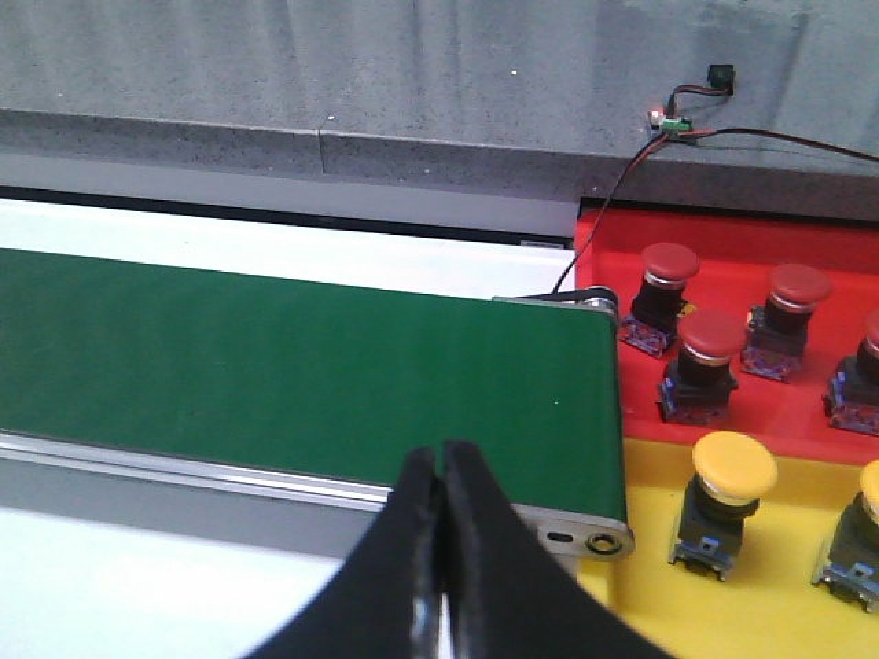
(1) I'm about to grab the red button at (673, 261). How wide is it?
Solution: 3.4 cm.
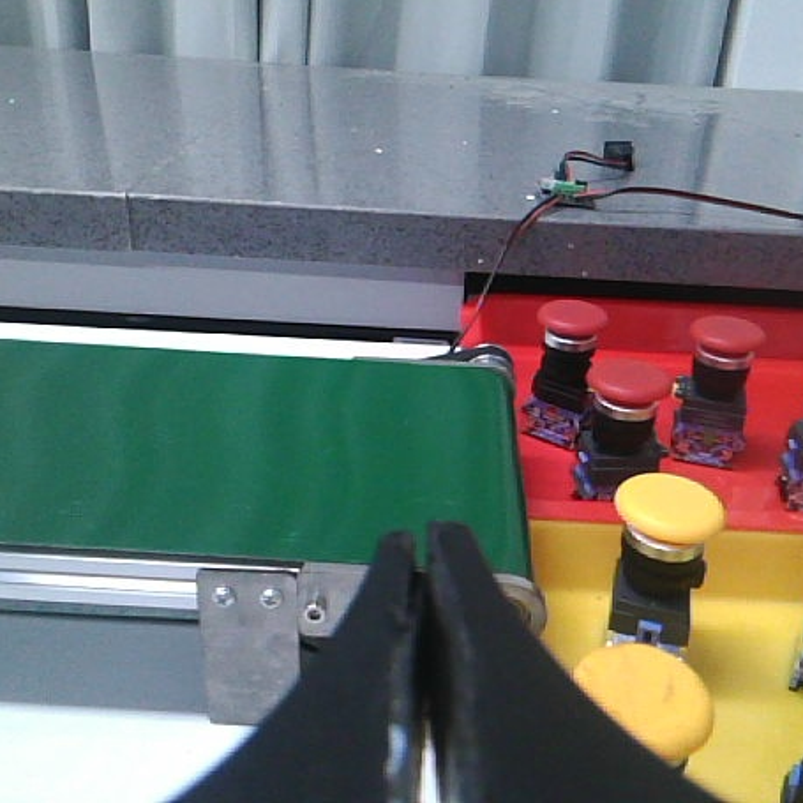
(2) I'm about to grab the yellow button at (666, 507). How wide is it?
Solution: 3.7 cm.
